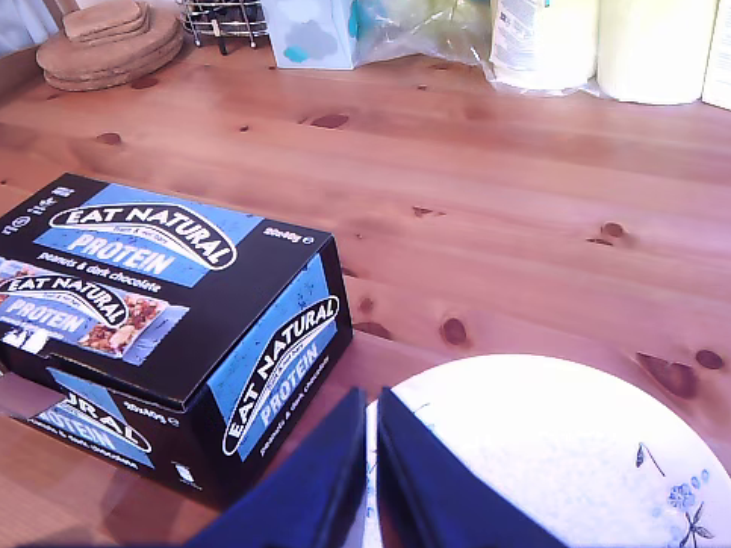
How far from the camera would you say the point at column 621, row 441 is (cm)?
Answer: roughly 36cm
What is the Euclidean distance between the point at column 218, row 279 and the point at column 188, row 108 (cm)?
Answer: roughly 45cm
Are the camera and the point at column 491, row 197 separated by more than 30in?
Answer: no
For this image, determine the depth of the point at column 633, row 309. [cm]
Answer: roughly 45cm
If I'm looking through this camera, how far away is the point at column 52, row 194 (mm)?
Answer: roughly 487mm
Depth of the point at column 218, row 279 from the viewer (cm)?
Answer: roughly 39cm
